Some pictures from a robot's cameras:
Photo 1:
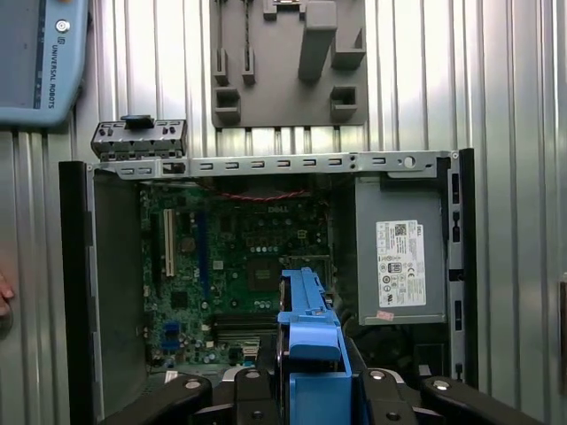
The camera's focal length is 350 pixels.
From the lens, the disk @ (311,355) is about twelve centimetres away.
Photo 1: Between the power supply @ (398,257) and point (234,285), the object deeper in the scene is point (234,285).
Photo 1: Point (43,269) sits forty-seven centimetres from the camera.
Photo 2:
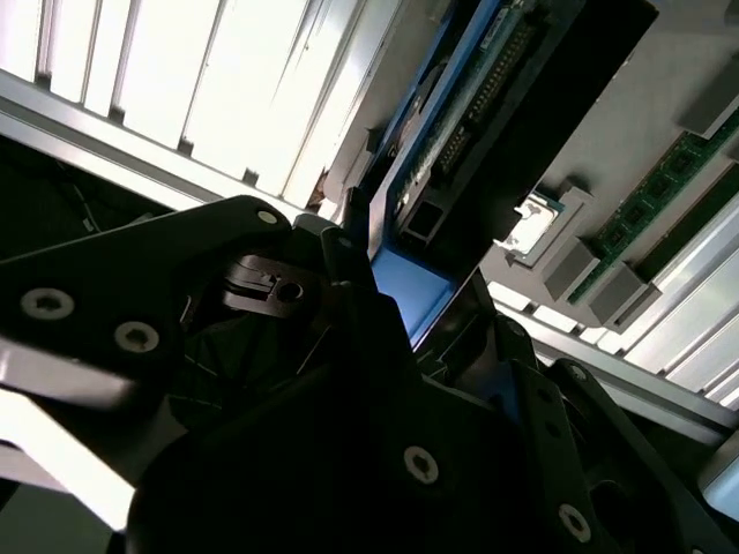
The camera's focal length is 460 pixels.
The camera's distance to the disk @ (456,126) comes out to ten centimetres.
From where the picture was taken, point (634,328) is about thirty-one centimetres away.
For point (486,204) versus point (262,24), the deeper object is point (262,24).
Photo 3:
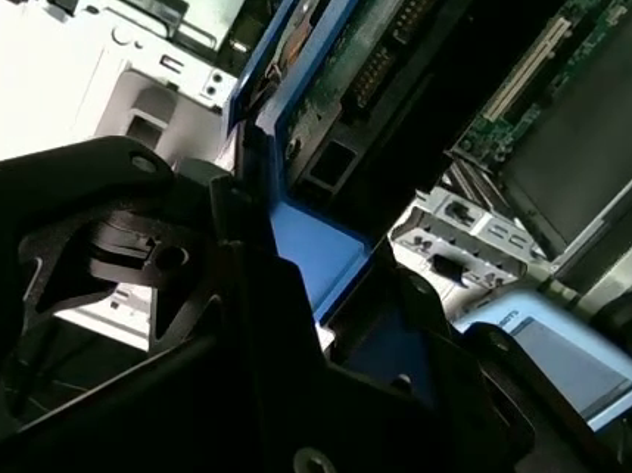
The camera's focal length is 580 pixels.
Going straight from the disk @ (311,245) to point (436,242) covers twenty-seven centimetres.
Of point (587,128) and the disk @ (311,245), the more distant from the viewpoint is point (587,128).
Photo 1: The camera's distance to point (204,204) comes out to forty-five centimetres.
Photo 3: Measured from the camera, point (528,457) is eleven centimetres away.
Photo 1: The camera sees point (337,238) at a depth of forty-two centimetres.
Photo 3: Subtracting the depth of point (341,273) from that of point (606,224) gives twenty-one centimetres.
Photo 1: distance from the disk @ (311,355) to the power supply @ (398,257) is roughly twenty-two centimetres
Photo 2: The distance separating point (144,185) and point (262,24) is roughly twelve centimetres.
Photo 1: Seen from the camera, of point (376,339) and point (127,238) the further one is point (376,339).
